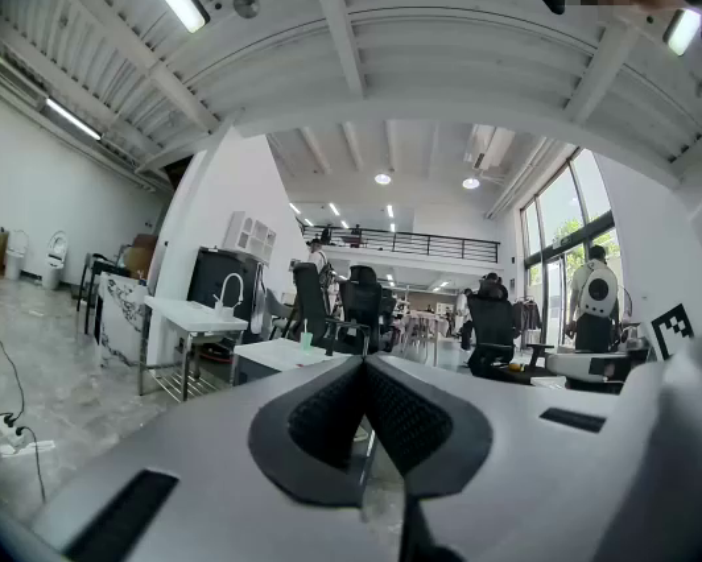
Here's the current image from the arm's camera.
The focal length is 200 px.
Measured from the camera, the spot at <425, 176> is 6.18 m away.
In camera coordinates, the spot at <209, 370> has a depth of 1.40 m.
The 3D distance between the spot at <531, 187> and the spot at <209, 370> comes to 7.08 m.
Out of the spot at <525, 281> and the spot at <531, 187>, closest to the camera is the spot at <531, 187>.
